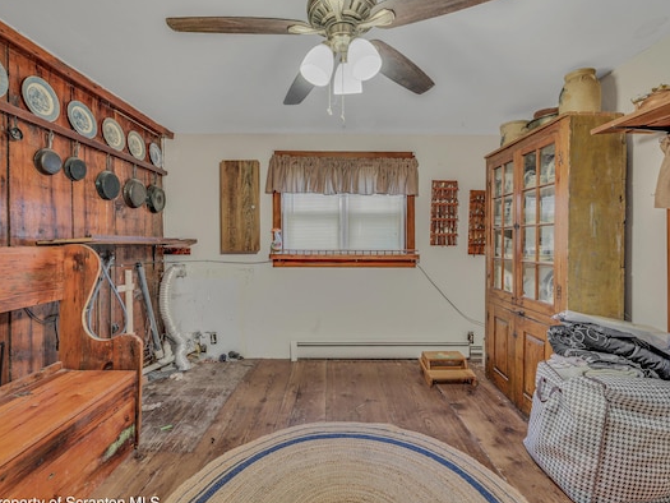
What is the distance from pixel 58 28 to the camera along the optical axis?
1999mm

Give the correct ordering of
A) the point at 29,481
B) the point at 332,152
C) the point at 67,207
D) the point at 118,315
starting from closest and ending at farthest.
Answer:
the point at 29,481 < the point at 67,207 < the point at 118,315 < the point at 332,152

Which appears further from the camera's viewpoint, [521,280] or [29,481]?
[521,280]

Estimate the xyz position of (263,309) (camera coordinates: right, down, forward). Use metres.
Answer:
(-0.77, 0.63, 3.54)

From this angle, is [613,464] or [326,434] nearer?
[613,464]

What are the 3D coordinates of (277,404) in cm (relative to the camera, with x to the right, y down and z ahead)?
(-45, 119, 255)

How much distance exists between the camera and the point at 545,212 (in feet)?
7.21

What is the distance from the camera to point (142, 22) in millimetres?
1934

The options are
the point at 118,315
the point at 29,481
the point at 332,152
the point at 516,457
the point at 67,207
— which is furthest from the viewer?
the point at 332,152

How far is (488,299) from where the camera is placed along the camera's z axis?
2936 millimetres

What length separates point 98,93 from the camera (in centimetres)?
263

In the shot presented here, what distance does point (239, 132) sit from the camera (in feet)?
11.5

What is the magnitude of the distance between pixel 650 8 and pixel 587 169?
32.3 inches

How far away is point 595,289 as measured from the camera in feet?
6.44

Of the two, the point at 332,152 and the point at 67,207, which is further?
the point at 332,152

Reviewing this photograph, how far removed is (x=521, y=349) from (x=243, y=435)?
6.75 feet

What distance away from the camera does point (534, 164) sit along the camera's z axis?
231 cm

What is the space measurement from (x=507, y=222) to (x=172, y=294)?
3.35 meters

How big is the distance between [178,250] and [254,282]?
0.89 metres

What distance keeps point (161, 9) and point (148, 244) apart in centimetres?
193

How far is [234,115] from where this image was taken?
3123 mm

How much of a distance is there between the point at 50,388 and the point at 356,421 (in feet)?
5.83

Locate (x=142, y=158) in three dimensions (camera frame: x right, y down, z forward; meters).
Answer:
(-1.86, -0.89, 3.22)
